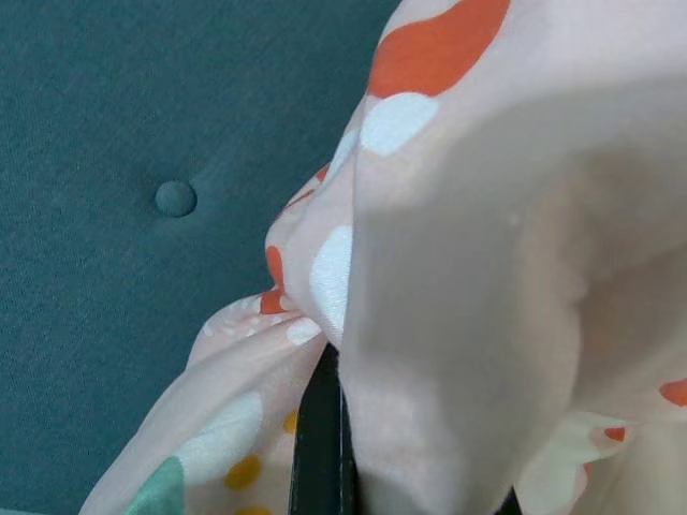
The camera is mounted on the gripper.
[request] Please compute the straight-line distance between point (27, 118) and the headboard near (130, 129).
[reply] 1.7 inches
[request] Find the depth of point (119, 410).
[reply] 10.3 inches
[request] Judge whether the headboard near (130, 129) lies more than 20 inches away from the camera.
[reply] No
